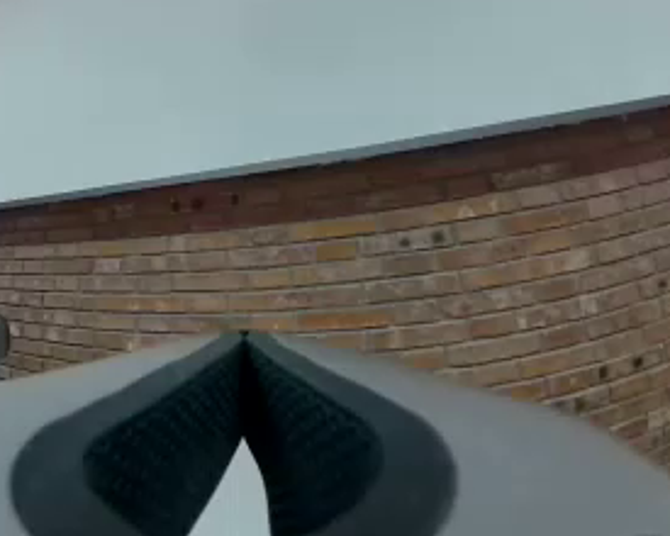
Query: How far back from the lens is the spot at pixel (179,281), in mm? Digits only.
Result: 1051
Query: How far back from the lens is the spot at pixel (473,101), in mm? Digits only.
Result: 835
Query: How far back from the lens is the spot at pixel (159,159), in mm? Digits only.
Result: 914
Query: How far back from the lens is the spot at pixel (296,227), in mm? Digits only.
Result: 1019
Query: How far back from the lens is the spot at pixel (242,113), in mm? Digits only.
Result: 890
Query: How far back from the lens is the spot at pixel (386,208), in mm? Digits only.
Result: 996
